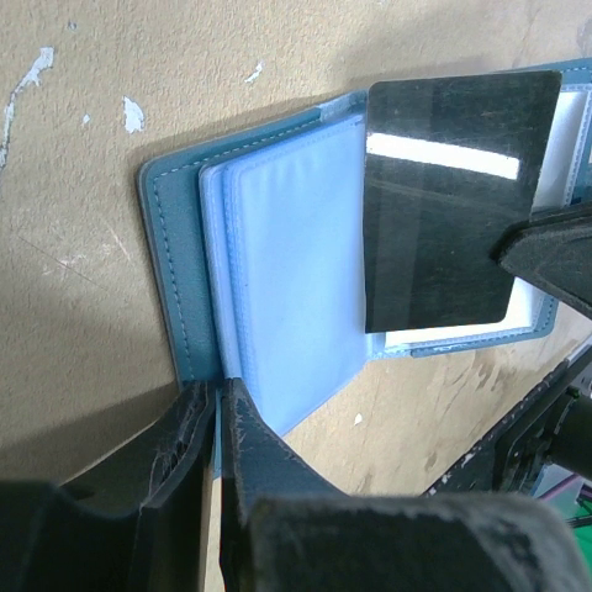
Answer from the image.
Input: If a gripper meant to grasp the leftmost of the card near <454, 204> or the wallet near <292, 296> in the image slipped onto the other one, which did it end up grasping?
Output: the card
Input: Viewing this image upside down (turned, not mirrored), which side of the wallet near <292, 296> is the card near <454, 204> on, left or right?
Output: left
